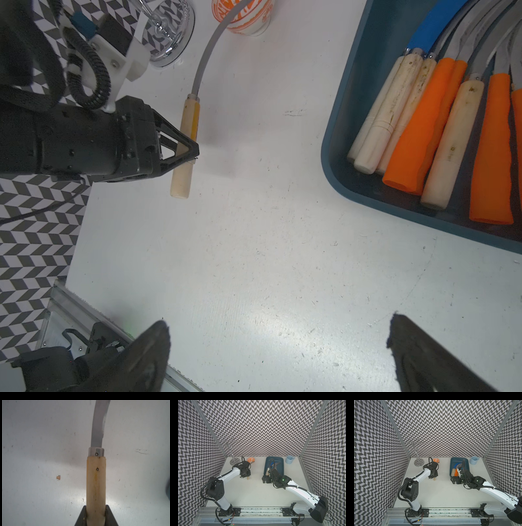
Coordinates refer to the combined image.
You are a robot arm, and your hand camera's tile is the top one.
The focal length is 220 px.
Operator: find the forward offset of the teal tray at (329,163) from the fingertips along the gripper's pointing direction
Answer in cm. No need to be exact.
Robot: 16
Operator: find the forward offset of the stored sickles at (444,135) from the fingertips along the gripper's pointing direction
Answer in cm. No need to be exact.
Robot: 18
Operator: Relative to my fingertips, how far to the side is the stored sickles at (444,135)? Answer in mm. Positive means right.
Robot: 193
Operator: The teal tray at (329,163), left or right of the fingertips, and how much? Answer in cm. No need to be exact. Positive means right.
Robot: 7
